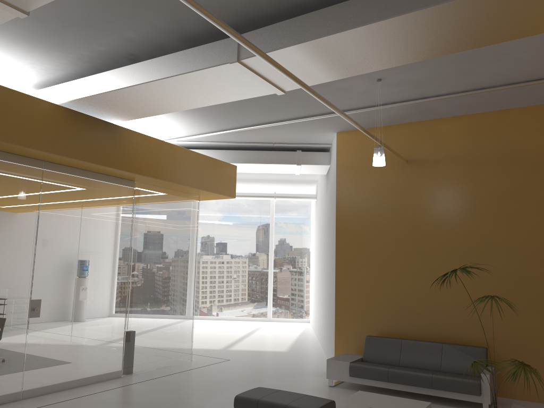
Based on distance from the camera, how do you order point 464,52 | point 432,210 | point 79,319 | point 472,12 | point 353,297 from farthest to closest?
point 353,297
point 432,210
point 79,319
point 464,52
point 472,12

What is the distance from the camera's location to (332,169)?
9.84 metres

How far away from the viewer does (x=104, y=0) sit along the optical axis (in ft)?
15.8

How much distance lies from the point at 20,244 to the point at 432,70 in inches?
238

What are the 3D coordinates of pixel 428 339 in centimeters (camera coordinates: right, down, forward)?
(259, 224, 779)

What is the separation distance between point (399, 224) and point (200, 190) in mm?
3755

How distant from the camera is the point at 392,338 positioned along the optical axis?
775 cm

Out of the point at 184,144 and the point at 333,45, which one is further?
the point at 184,144

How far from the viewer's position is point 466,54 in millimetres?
5788

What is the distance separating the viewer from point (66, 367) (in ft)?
22.7

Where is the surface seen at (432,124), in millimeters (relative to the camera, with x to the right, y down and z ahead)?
(2805, -1386, 8222)

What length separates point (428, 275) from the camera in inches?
312

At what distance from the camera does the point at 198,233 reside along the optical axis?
17075 mm

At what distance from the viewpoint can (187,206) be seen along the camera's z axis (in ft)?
30.7

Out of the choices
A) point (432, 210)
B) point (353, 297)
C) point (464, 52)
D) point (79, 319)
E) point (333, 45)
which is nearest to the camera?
point (333, 45)

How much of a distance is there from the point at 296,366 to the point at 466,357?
10.5ft

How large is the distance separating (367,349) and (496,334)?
201cm

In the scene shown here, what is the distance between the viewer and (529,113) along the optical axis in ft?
24.4

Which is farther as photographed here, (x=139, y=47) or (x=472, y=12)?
(x=139, y=47)

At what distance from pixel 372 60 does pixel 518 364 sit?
3.46 meters

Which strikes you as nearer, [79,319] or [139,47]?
[139,47]

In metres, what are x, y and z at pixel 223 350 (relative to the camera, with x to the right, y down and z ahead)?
(-1.08, 3.28, 10.57)

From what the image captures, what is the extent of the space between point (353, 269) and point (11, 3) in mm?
6559
